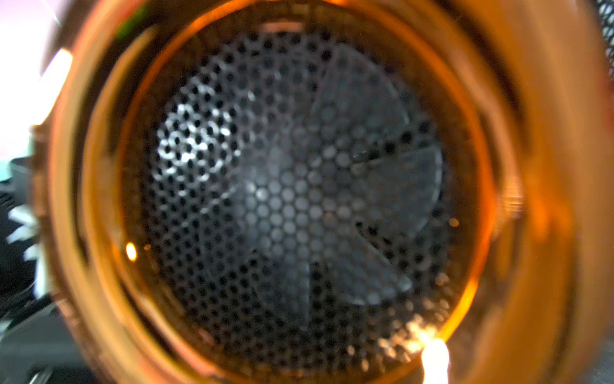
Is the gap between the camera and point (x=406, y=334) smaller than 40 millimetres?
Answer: No.
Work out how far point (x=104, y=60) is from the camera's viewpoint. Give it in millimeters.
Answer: About 83 millimetres.
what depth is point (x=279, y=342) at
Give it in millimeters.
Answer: About 102 millimetres.
